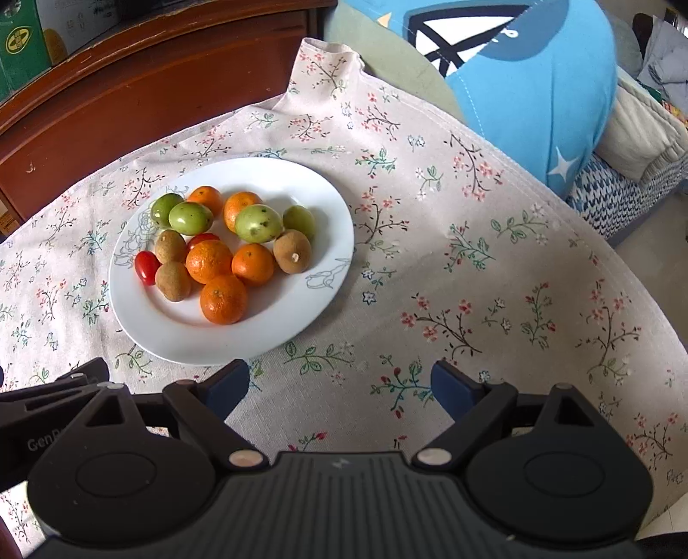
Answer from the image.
Operator: Next: the surface at x=222, y=433 or the surface at x=158, y=371, which is closer to the camera? Tell me briefly.
Robot: the surface at x=222, y=433
Operator: From where the camera sits, does the surface at x=131, y=110 lie nearer than the surface at x=308, y=396? Answer yes or no.
Robot: no
Operator: At what distance from the camera does the surface at x=328, y=88 appear? A rough figure will do. Tell me briefly.
Robot: That's 315 millimetres.
Operator: How far off is the surface at x=423, y=328 from whoever took this picture? A rough figure will do. Tell me briefly.
Robot: Its depth is about 215 millimetres.
